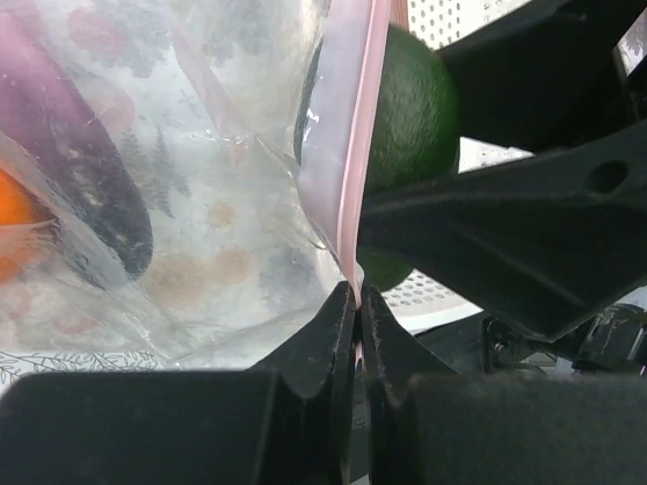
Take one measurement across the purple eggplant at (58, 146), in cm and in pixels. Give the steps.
True size ≈ 4.3 cm
Endpoints: (36, 162), (98, 118)
Size in the image = √((98 − 36)² + (162 − 118)²) = 76 px
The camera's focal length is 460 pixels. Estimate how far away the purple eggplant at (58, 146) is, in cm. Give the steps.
Depth = focal length × true size / size in the image = 460 × 4.3 / 76 = 26.0 cm
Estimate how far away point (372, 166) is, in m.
0.13
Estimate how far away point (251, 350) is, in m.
0.35
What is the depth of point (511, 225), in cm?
12.1
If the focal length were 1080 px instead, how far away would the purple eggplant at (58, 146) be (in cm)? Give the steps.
Depth = focal length × true size / size in the image = 1080 × 4.3 / 76 = 61.1 cm
